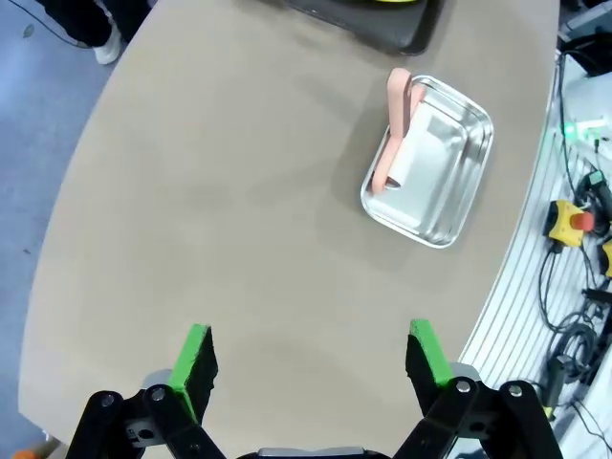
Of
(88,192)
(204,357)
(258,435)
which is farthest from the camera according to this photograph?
(258,435)

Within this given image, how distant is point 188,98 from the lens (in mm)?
391

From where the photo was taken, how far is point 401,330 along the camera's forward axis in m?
0.431

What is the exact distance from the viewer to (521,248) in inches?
23.86

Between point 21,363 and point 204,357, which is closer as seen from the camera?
point 204,357

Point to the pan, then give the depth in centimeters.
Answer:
[430,158], 42.3 centimeters

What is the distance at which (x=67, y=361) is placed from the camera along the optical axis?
0.389 metres

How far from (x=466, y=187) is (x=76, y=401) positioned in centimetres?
61.4

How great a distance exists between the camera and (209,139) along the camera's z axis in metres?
0.397

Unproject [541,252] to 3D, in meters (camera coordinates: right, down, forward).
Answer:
(0.496, 0.038, 0.612)

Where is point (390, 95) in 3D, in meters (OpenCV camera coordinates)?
(0.070, -0.115, 0.266)

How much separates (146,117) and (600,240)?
3.138ft

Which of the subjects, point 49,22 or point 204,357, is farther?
point 49,22

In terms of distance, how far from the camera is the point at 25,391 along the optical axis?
1.256 ft

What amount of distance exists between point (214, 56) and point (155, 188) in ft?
0.599

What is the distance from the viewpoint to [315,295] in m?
0.418

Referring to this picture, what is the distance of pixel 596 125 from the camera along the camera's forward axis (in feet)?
1.786

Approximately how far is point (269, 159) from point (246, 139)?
0.037 meters
